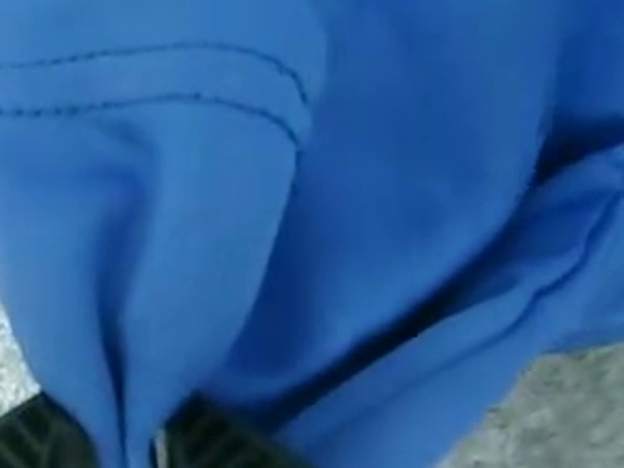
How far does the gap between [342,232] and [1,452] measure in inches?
2.91

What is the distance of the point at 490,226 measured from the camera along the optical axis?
0.17 m

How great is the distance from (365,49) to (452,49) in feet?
0.05

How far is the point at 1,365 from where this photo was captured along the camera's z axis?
198 millimetres

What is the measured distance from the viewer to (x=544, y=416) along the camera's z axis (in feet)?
0.73

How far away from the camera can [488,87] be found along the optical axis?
0.17 meters

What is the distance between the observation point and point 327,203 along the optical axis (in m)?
0.16

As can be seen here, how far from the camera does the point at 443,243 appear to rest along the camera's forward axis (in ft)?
0.55

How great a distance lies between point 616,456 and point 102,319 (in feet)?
0.49

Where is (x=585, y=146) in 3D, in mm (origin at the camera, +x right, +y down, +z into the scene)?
(47, -15, 176)

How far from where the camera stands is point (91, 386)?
122 mm

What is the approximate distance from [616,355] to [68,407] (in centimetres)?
13.7

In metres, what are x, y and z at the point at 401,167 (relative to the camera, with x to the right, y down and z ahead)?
(0.015, -0.011, 0.166)

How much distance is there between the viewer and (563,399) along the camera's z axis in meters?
0.22

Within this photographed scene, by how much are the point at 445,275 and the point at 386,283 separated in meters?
0.01

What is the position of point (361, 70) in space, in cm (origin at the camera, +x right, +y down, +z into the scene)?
(0.8, -2.7, 16.2)

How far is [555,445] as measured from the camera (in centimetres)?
22.5
